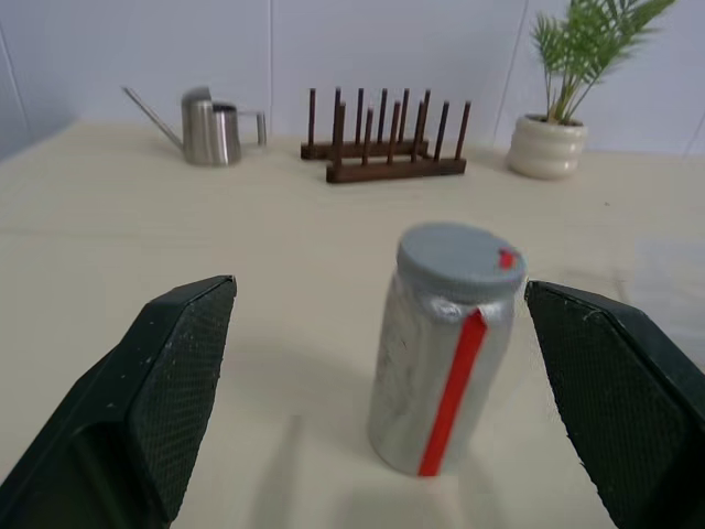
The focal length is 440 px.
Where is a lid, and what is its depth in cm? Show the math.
Position in the image: (459, 256)
Endpoints: (399, 247), (522, 278)
Size in the image = √((522 − 399)² + (278 − 247)²) = 127 px
True size ≈ 4.3 cm
Distance = focal length × true size / size in the image = 440 × 4.3 / 127 = 14.9 cm
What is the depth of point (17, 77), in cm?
67.4
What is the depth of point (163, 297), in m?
0.079
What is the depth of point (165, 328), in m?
0.070
